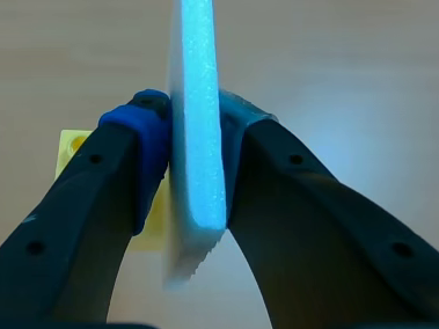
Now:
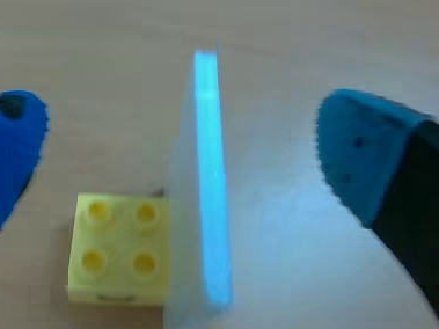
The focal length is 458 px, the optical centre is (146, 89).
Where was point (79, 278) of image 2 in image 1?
hidden
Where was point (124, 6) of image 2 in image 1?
[72, 25]
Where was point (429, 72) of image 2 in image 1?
[355, 60]
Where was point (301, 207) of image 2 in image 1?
hidden
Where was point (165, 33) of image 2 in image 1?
[111, 47]
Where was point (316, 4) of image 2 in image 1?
[251, 5]
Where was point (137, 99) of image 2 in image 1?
[89, 112]
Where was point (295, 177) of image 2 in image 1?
hidden
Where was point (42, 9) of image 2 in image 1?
out of view
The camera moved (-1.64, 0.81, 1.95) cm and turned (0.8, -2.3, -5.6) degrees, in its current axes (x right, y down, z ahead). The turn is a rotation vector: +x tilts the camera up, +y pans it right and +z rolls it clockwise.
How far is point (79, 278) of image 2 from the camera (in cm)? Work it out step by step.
In image 1: hidden, so can't triangulate
Estimated depth ≈ 15.2 cm
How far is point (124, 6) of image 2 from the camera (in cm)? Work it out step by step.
In image 1: (72, 25)
Lens distortion: small
With the camera's turn undone = (72, 25) rotated by (-0.8, 2.3, 5.6) degrees = (97, 26)
Disparity in x = 97 - 124 = -27 px
Pixels from centre = 97 - 146 = -49 px
Depth = (focal length * move right - pixels from centre * move ahead) / disparity = (458 * (-1.64) - (-49) * 1.95) / (-27) = (-751.12 - (-95.55)) / (-27) = -655.57 / (-27) = 24.3 cm
